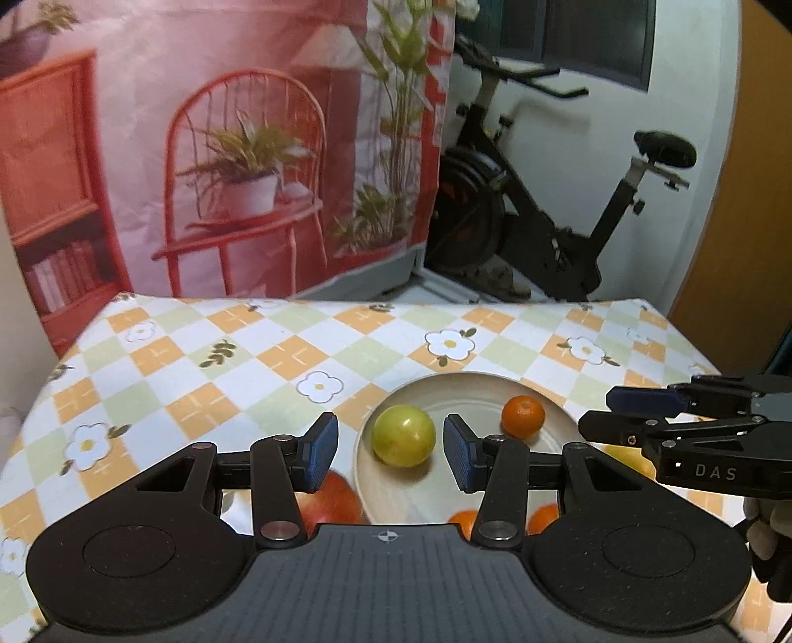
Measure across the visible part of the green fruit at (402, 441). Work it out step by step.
True size ~ 4.9 cm
Endpoints: (402, 404), (402, 469)
Size in pixels = 469 - 404 = 65 px
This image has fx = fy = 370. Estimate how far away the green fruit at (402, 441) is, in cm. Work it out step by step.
Depth = focal length * true size / size in pixels = 370 * 4.9 / 65 = 27.9 cm
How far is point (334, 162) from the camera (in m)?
0.89
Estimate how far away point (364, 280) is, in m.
1.21
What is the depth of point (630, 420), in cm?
16.9
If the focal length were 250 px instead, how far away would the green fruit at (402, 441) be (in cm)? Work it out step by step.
Depth = focal length * true size / size in pixels = 250 * 4.9 / 65 = 18.8 cm
